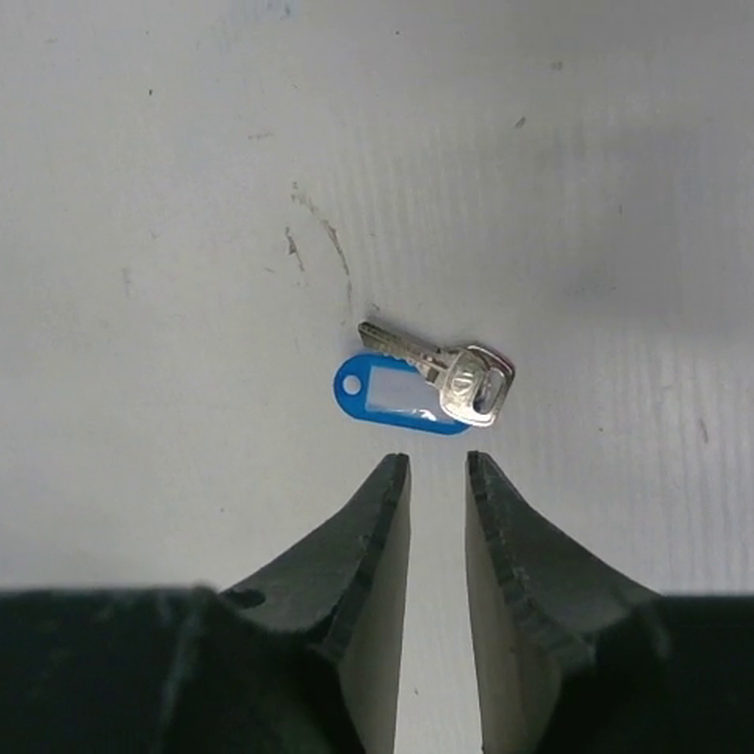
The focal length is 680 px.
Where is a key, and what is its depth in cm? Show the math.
Location: (467, 369)
Opposite edges: (362, 340), (505, 397)
Span in pixels = √((505 − 362)² + (397 − 340)²) = 154 px
Physical span ≈ 5.1 cm
Distance from the camera = focal length × physical span / span in pixels = 680 × 5.1 / 154 = 22.5 cm
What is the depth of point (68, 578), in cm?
34.8
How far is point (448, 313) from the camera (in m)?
0.215
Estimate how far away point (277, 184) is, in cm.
22.1
